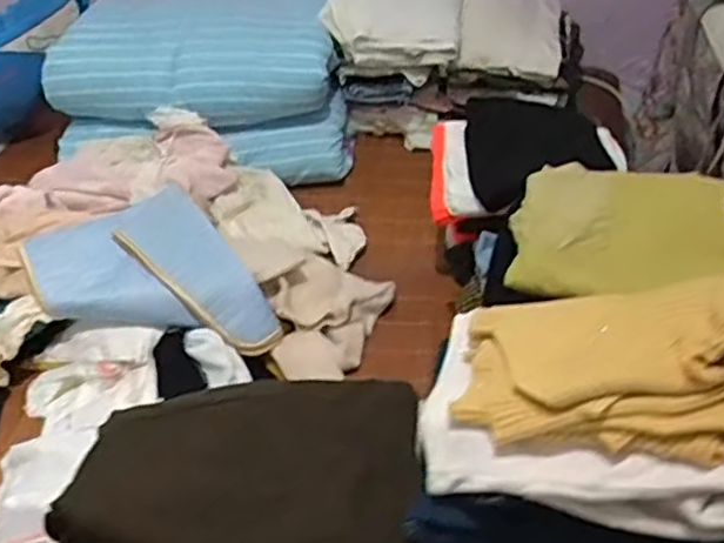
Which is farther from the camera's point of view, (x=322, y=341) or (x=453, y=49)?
(x=453, y=49)

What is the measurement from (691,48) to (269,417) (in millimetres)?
1408

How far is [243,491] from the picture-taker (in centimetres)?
75.6

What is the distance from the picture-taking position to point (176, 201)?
1.30 m

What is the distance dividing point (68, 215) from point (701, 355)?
1.16 meters

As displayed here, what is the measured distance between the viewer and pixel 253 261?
4.879 ft

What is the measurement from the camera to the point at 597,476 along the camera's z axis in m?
0.62

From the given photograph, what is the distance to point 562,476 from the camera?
2.069 feet

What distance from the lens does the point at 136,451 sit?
0.73 metres

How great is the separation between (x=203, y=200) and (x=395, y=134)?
561 mm

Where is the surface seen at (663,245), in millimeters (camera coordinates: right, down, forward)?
(368, -32, 891)

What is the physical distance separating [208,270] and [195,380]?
0.624 feet

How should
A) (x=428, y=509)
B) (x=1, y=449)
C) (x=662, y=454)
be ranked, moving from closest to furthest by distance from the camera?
(x=662, y=454)
(x=428, y=509)
(x=1, y=449)

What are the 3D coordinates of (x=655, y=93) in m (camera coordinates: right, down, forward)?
(0.772, -0.469, 1.920)

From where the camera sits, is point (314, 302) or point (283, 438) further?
point (314, 302)

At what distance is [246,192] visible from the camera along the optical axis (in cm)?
158.2

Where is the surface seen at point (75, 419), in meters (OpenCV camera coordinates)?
(-0.466, 0.240, 1.173)

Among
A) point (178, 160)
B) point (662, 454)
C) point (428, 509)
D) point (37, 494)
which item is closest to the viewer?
point (662, 454)

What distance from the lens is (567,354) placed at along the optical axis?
0.70 m

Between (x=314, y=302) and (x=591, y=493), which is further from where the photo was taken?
(x=314, y=302)

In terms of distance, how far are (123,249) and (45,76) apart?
1.956ft

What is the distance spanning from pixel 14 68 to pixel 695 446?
1551 mm

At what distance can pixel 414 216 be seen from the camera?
1519mm
